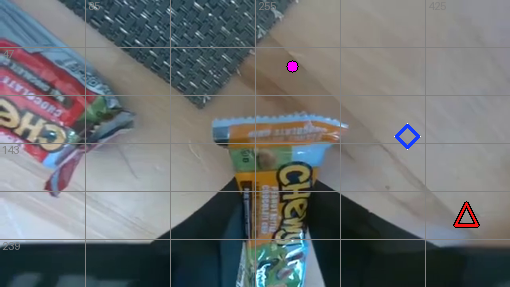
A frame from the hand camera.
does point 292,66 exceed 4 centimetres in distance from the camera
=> yes
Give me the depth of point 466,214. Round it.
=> 12 centimetres
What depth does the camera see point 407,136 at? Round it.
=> 10 centimetres
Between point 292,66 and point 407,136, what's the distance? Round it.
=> 5 centimetres
